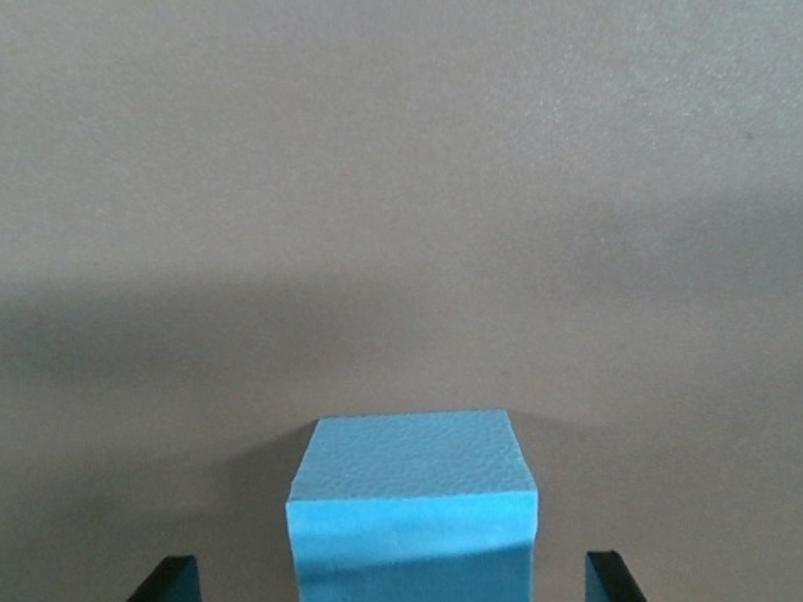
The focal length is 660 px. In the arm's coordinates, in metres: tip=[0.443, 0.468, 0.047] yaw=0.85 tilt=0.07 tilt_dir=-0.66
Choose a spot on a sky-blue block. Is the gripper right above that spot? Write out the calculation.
Sky-blue block: pixel (411, 509)
Where the gripper would land: (393, 565)
Gap right in the image ≈ 0.005 m
Gap up in the image ≈ 0.022 m
Image right, in the arm's axes = (cos(yaw), sin(yaw)) = (cos(0.85), sin(0.85)) = (0.660, 0.751)
Image up, in the arm's axes = (-sin(yaw), cos(yaw)) = (-0.751, 0.660)
Move = gap right × image right + gap up × image up = 0.005 × (0.660, 0.751) + 0.022 × (-0.751, 0.660) = (-0.013, 0.018) m
Target = tip + move = (0.443, 0.468) + (-0.013, 0.018) = (0.430, 0.486) m
Distance to move = √((-0.013)² + 0.018²) = 0.022 m
Lined up (within 0.02 m)? 0.022 ≥ 0.02, so no
